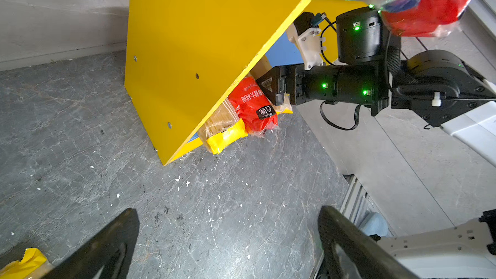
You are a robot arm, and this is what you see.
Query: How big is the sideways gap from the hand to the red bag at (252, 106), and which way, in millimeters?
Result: 47 to the right
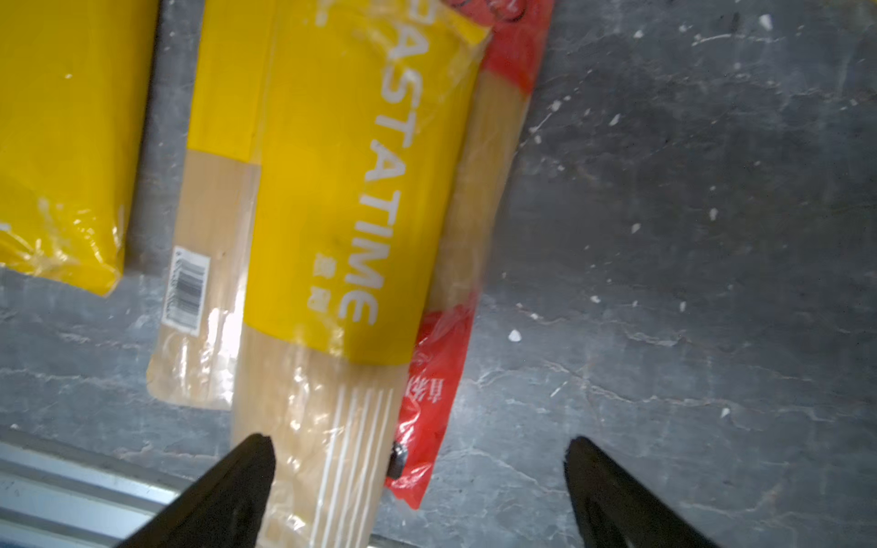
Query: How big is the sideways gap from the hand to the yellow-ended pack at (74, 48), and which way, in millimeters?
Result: 154 to the left
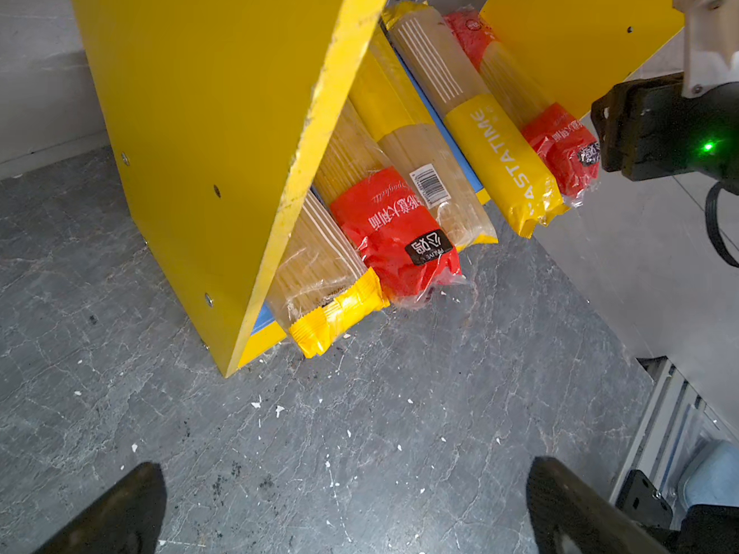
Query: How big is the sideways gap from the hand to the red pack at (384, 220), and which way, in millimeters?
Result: 32 to the right
